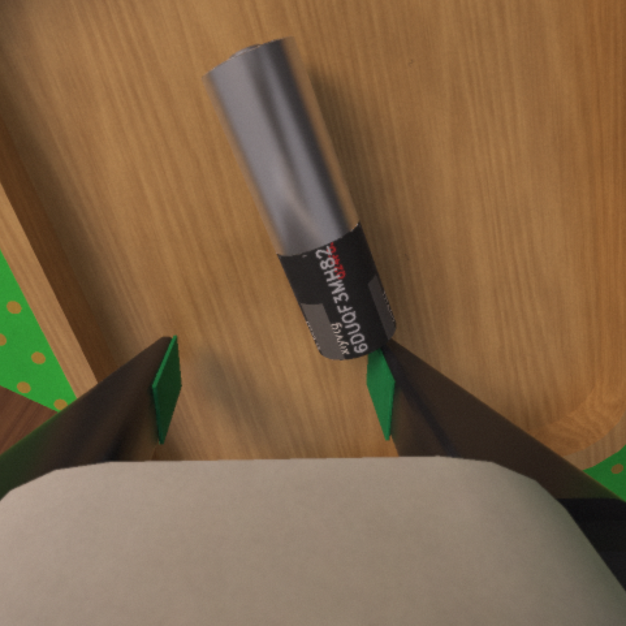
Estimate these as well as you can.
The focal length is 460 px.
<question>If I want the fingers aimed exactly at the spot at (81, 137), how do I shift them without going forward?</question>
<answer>Left: 4.6 centimeters, up: 5.8 centimeters.</answer>
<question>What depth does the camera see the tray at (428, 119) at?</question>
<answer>10.9 centimeters.</answer>
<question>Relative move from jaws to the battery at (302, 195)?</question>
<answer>Right: 0.6 centimeters, up: 4.8 centimeters, back: 1.5 centimeters.</answer>
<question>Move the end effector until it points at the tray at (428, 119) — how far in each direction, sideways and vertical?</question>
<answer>Right: 3.7 centimeters, up: 6.2 centimeters.</answer>
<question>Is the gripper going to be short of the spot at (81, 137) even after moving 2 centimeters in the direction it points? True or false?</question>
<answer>False.</answer>
